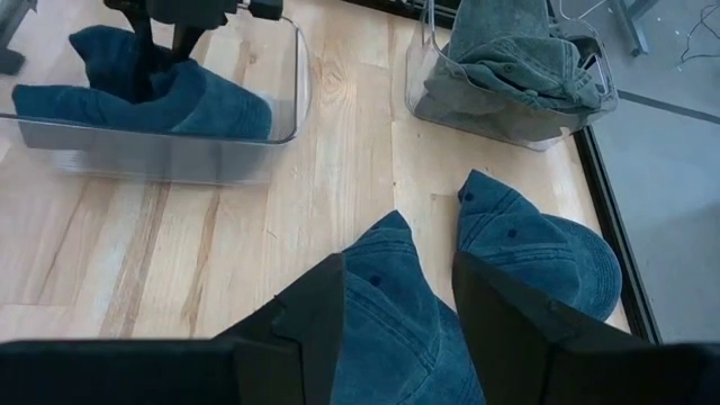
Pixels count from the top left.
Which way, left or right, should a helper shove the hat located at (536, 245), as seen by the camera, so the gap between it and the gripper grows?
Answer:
right
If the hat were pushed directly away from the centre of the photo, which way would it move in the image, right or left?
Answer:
right
